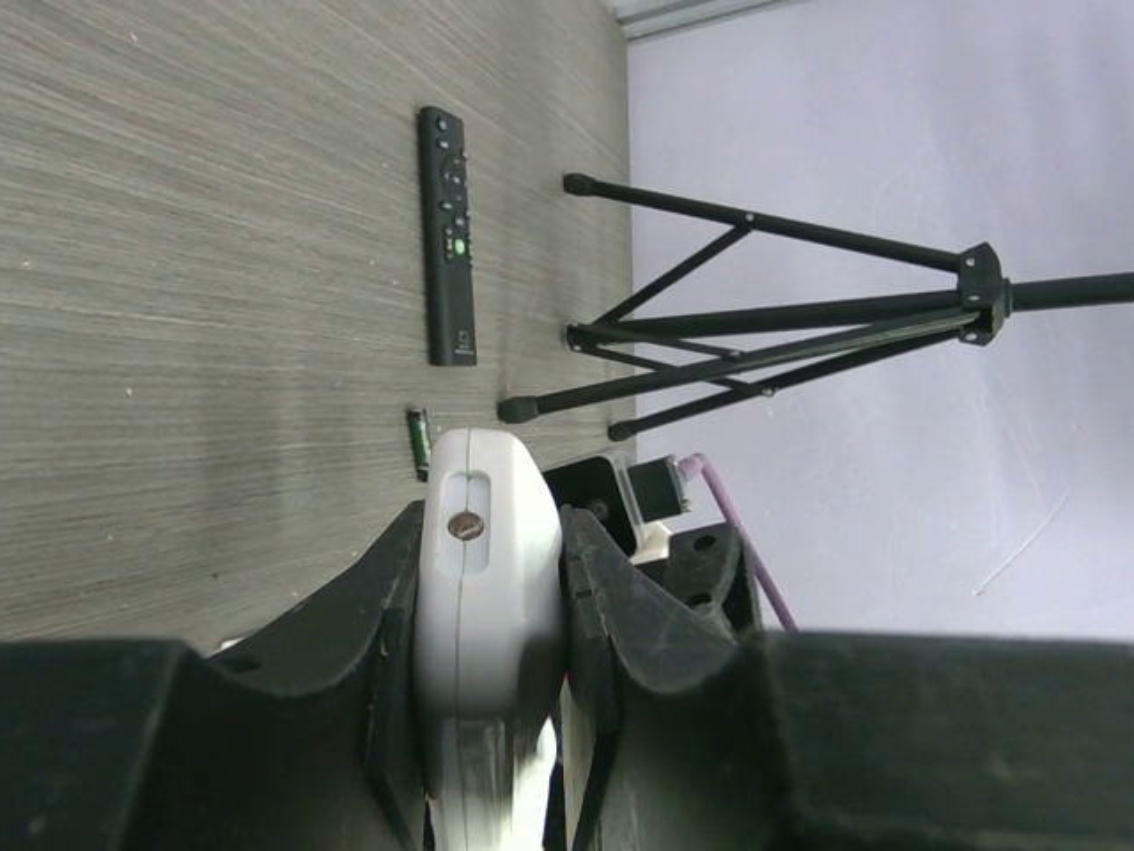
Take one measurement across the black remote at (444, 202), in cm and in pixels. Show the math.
True size ≈ 15.2 cm
Opposite edges: (439, 108), (453, 366)
Size in the image = √((453 − 439)² + (366 − 108)²) = 258 px
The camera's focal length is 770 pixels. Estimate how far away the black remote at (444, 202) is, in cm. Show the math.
Depth = focal length × true size / size in the image = 770 × 15.2 / 258 = 45.4 cm
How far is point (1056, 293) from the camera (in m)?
0.465
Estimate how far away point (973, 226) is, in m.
0.688
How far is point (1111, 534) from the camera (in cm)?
64.7
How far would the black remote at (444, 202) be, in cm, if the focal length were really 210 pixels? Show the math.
Depth = focal length × true size / size in the image = 210 × 15.2 / 258 = 12.4 cm
